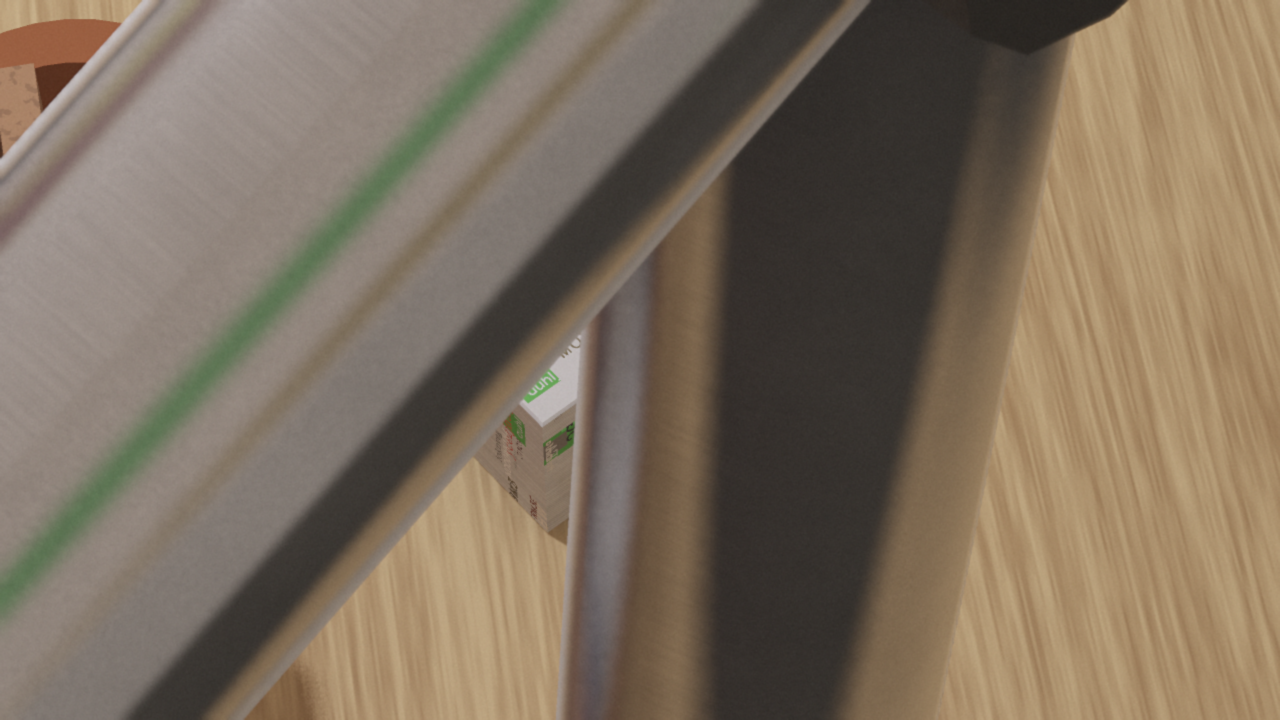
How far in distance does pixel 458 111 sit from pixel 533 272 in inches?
0.99

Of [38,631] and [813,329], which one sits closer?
[38,631]

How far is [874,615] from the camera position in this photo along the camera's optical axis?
29.23 inches

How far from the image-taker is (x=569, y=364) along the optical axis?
1.262 m

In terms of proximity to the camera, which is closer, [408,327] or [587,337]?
[408,327]

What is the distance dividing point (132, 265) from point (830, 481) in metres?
0.192

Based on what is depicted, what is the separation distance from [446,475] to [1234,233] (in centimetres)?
82.0

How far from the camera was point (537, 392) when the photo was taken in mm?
1256

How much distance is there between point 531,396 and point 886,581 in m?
0.527

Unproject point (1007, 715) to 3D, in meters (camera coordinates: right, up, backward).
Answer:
(0.110, -0.106, -1.266)

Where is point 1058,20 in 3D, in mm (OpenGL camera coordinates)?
(58, 47, -590)

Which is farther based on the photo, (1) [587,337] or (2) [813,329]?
(1) [587,337]

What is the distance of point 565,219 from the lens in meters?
0.554

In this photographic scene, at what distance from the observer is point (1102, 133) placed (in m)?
1.384

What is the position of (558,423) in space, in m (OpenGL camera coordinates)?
(-0.024, -0.019, -1.256)

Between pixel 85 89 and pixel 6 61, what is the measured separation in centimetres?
79.5

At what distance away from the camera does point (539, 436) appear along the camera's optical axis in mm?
1257

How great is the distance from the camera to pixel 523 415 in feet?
4.127

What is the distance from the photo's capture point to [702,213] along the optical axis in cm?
65.7

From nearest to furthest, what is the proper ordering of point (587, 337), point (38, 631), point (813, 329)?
point (38, 631)
point (813, 329)
point (587, 337)

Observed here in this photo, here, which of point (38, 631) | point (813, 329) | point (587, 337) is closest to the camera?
point (38, 631)

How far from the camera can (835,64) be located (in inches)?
24.39

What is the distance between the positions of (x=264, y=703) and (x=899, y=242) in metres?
0.646
